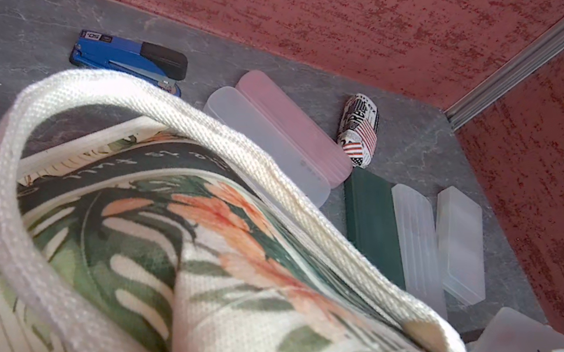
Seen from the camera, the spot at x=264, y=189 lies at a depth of 18.6 centimetres.
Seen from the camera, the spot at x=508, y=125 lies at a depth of 98.1 centimetres.
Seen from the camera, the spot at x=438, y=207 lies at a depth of 77.0 centimetres.
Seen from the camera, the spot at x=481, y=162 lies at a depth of 101.1 centimetres.
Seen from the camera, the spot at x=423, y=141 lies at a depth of 88.2 centimetres.
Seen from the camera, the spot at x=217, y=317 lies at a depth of 8.9 centimetres.
